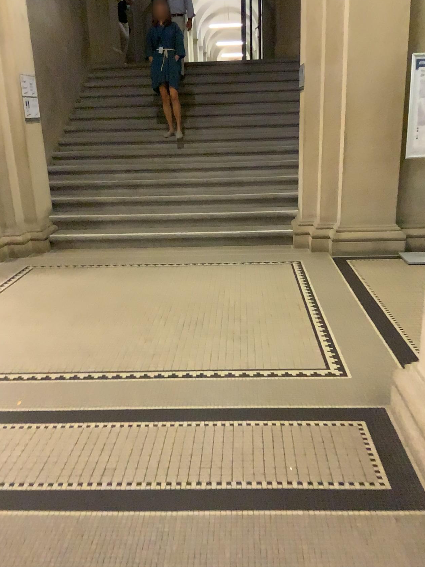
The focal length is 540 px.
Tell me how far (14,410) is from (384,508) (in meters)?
1.80

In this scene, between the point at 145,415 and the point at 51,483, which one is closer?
the point at 51,483

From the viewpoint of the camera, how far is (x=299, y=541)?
1813 millimetres

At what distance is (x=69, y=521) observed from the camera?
1953 millimetres

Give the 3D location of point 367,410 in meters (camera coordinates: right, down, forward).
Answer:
(0.74, 0.61, 2.56)

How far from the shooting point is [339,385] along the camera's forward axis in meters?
2.82

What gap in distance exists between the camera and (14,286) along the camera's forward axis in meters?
4.73

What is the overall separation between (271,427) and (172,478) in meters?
0.55

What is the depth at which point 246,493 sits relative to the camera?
2.04 m

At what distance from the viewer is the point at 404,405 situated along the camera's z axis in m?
2.38

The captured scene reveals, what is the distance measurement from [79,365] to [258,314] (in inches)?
52.1

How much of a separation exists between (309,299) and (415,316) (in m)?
0.80

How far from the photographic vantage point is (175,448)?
234cm

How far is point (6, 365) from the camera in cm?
324

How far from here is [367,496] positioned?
2000 millimetres

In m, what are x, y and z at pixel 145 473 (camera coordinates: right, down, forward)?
(-0.27, 0.77, 2.19)

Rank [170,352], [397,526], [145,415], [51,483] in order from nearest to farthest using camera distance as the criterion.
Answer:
[397,526] < [51,483] < [145,415] < [170,352]

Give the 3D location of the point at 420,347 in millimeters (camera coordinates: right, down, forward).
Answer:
(920, 283, 2372)

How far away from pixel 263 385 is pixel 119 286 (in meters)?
2.12

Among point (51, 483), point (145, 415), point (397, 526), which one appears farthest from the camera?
point (145, 415)

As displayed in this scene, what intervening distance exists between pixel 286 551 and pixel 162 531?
43 cm

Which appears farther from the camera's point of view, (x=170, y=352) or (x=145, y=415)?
(x=170, y=352)
